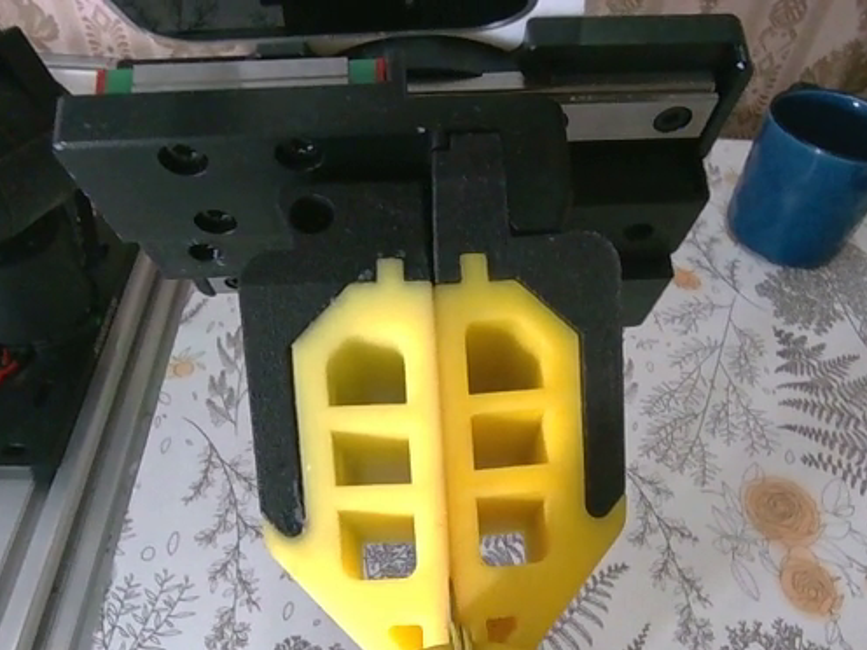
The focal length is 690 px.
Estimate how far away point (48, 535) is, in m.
0.307
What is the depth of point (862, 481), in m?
0.361
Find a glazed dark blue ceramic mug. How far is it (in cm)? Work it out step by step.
Location: (806, 156)
Endpoints: (774, 260), (856, 96)
Size in pixels = sqrt((856 - 774)^2 + (260 - 96)^2) = 183 px
Real size: about 11.7 cm
Distance = focal length * real size / size in pixels = 690 * 11.7 / 183 = 44.1 cm
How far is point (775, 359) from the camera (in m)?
0.413
